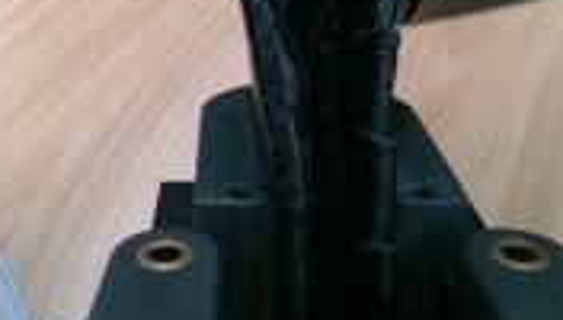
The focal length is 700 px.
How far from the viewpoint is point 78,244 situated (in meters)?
0.270

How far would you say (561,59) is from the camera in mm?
386

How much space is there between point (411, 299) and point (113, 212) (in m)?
0.217

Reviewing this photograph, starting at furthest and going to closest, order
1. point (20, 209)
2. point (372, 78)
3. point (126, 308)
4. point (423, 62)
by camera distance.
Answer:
1. point (423, 62)
2. point (20, 209)
3. point (372, 78)
4. point (126, 308)

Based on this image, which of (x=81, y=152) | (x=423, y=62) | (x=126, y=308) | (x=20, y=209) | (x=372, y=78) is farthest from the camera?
(x=423, y=62)

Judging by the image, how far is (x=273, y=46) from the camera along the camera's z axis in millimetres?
80

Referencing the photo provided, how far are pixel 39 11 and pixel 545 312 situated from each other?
1.076 feet

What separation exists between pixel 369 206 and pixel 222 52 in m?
0.275

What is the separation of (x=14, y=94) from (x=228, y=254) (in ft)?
0.850

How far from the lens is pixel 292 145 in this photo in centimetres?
8.1

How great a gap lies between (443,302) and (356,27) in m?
0.034

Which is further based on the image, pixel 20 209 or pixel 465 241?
pixel 20 209

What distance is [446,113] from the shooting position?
0.347m

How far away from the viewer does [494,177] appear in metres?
0.327

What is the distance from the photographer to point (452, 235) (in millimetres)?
80

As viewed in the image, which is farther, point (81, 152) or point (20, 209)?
point (81, 152)

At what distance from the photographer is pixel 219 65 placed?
34.2 cm

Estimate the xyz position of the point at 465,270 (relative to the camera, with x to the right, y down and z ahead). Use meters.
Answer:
(0.018, 0.011, 0.072)

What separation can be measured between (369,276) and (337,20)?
3.1 cm

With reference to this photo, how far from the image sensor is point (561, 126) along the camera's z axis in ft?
1.161

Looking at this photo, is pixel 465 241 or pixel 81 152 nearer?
pixel 465 241

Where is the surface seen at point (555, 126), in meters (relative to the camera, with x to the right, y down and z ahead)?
(0.134, -0.017, 0.353)

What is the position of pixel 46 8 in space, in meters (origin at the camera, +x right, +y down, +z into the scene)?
(-0.122, -0.078, 0.345)
